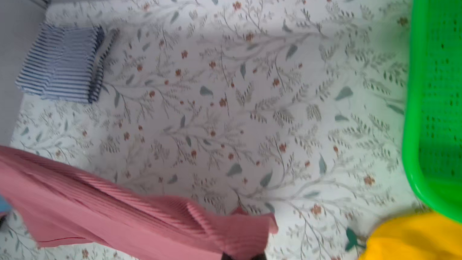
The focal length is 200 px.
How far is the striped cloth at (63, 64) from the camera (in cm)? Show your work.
Real size ≈ 17.8 cm
Endpoints: (54, 99), (74, 27)
Size in the image = sqrt((74 - 54)^2 + (99 - 27)^2) = 75 px
Depth = focal length * real size / size in the image = 200 * 17.8 / 75 = 47.5 cm
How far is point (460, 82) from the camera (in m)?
0.296
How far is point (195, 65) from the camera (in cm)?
43.6
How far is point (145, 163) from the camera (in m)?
0.435
